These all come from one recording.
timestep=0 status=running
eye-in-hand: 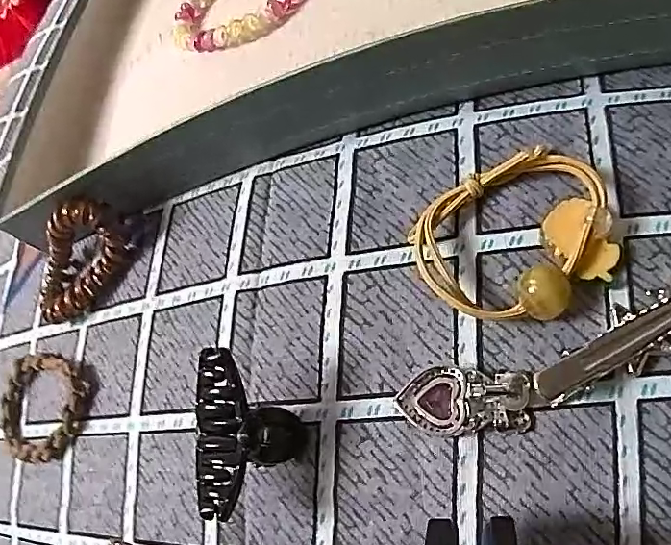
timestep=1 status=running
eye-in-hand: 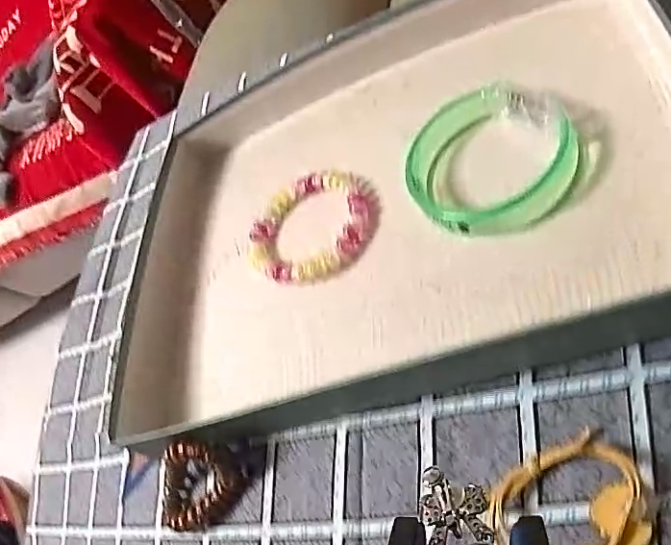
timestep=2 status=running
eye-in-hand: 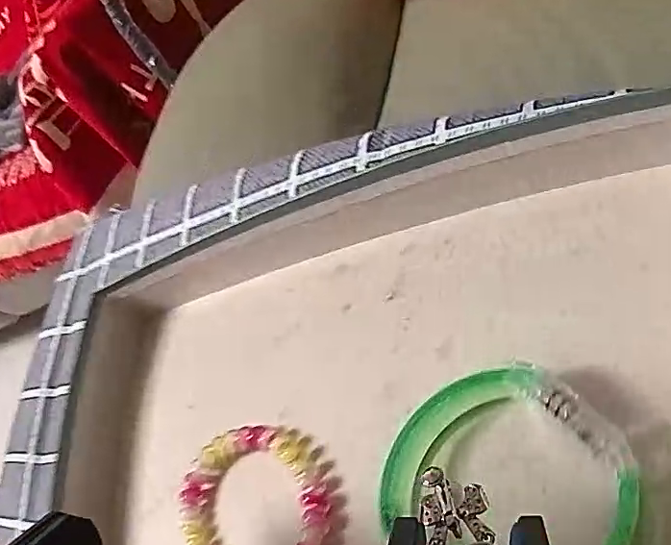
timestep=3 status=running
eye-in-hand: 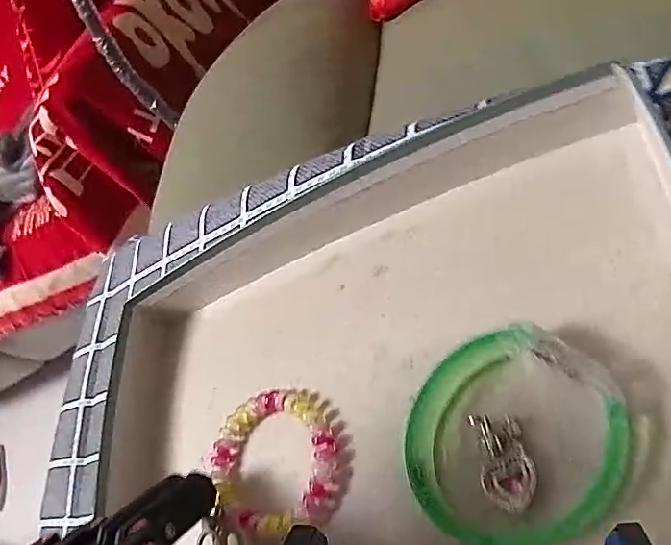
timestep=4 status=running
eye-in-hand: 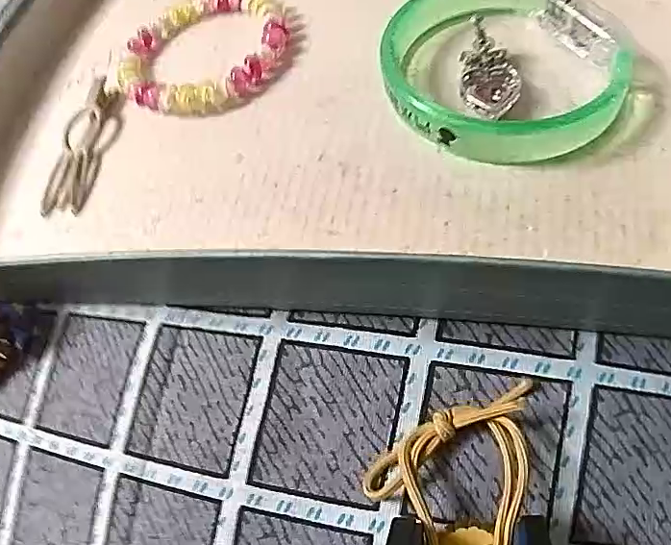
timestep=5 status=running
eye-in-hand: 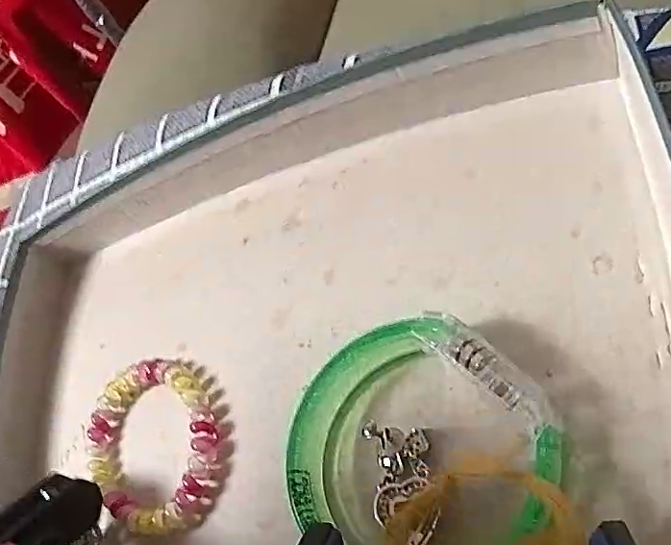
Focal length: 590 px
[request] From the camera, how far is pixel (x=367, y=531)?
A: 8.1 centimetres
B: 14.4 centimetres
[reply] B
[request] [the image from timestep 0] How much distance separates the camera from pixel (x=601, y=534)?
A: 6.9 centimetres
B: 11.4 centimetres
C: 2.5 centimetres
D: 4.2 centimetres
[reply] B
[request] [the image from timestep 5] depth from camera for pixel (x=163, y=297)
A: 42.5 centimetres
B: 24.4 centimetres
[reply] B
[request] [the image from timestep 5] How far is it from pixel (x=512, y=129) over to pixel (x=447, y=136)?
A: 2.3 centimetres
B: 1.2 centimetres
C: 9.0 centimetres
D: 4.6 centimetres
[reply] A
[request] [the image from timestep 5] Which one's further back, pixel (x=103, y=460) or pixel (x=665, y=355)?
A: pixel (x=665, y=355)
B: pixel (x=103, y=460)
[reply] B
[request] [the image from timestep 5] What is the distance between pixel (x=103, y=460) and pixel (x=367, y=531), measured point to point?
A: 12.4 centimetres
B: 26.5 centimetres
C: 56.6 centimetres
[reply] A
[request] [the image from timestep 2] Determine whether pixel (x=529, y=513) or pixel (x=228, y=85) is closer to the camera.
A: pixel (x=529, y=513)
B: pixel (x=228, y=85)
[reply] A
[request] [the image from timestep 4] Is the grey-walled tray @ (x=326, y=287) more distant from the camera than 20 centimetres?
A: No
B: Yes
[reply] A
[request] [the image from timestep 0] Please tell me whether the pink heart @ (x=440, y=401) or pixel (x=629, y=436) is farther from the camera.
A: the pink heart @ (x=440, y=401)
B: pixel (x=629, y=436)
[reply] A
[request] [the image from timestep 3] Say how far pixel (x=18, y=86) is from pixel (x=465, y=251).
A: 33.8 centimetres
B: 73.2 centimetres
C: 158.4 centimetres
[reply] C
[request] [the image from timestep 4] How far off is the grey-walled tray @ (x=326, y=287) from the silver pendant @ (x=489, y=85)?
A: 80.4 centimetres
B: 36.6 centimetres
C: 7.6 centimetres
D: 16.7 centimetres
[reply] C
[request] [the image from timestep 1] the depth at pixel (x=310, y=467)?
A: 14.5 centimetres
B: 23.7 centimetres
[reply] B
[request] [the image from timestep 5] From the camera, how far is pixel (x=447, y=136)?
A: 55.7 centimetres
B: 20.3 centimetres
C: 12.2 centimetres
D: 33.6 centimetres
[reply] B
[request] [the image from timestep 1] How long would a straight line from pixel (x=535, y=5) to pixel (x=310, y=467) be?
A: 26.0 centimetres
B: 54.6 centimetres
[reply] A
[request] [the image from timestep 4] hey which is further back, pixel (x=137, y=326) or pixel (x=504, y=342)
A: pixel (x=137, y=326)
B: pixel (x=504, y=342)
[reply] A
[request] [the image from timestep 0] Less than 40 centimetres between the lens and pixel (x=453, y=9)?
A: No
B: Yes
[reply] B
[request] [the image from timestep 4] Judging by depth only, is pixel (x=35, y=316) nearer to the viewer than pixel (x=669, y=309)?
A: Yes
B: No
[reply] B
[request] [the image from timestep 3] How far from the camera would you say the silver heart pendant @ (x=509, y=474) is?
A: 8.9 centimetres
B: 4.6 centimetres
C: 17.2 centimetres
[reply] C
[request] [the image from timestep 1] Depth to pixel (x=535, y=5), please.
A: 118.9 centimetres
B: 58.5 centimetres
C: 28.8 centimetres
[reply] C
